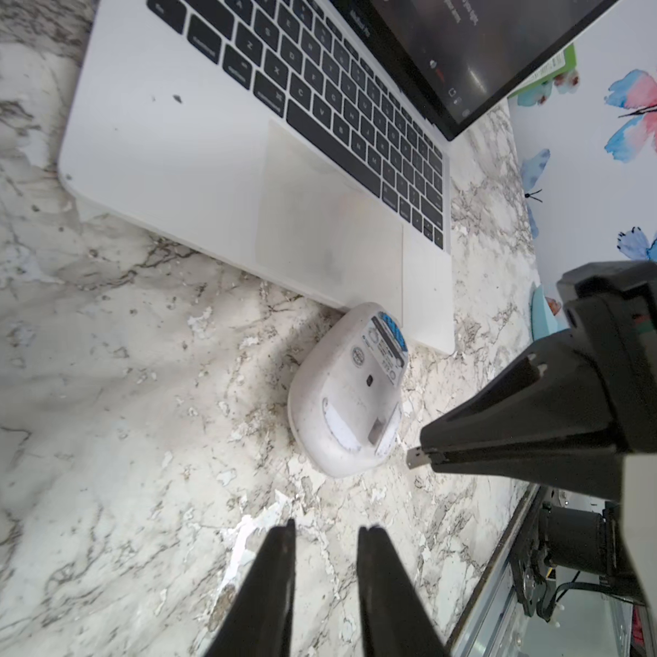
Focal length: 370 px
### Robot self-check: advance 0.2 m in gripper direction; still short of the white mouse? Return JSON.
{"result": false}

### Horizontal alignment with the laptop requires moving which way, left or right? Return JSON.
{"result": "left"}

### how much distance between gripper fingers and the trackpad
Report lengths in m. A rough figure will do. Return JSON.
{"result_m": 0.18}

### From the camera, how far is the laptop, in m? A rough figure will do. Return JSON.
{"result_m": 0.21}

